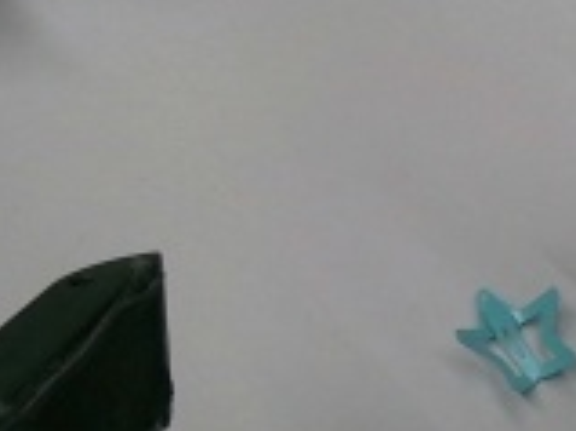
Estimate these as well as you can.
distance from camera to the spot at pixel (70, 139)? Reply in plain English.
The scene depth at the spot at pixel (70, 139) is 25.4 cm.
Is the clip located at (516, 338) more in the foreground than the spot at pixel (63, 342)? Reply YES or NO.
NO
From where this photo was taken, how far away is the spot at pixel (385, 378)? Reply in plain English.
The camera's distance to the spot at pixel (385, 378) comes out to 17.0 cm.
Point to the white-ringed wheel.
I can't see the white-ringed wheel here.
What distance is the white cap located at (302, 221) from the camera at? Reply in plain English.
I don't see a white cap.
